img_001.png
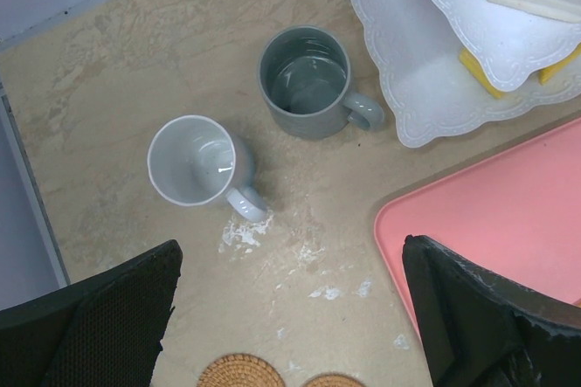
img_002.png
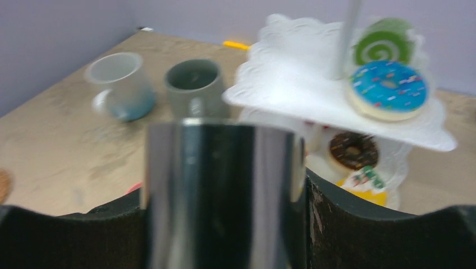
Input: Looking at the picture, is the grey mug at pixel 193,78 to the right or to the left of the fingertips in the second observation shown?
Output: Left.
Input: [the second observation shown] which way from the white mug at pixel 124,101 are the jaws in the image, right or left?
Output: Right.
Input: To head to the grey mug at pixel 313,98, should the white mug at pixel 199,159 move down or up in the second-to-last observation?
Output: Up.
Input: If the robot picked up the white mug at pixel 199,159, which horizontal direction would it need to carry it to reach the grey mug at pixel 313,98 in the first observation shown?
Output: Right.
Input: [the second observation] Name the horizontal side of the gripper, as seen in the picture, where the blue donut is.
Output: Right.
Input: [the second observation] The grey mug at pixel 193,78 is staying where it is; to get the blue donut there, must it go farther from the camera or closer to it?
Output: Farther.
